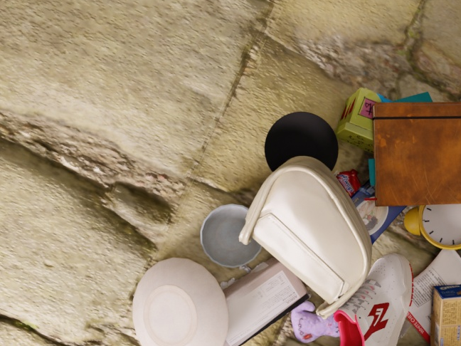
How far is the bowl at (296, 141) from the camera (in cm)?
110.7
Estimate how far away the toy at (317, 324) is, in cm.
113.8
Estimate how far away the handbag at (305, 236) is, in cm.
105.8
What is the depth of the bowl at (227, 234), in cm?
110.5
